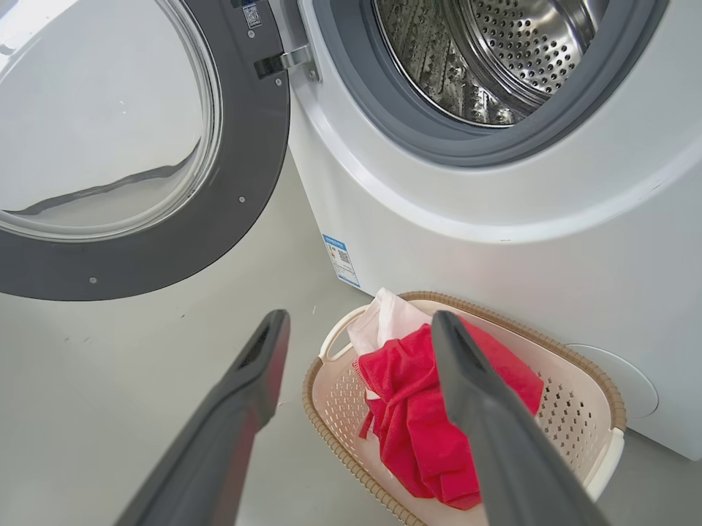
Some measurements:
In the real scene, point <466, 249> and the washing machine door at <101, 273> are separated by 45.9 cm, point to point.
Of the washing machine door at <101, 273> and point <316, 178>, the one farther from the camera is point <316, 178>.
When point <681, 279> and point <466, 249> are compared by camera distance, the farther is point <466, 249>.
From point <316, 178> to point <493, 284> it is 32.8 cm.
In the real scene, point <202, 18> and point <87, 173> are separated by 21.0 cm, point to point.
